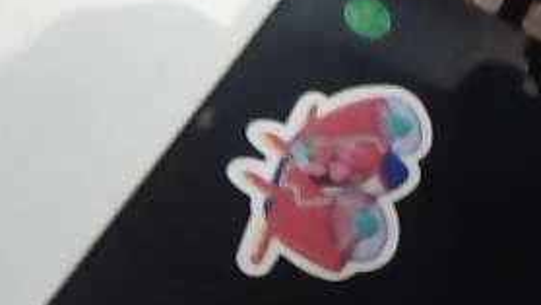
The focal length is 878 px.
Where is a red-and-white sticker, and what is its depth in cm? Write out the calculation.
Location: (330, 179)
Edges: (233, 183), (417, 183)
Size in pixels = 417 - 233 = 184 px
Physical size: about 3.5 cm
Distance from the camera = focal length * physical size / size in pixels = 878 * 3.5 / 184 = 16.7 cm
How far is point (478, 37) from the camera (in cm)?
18.7
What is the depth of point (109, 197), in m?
0.176
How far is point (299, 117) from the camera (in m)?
0.166
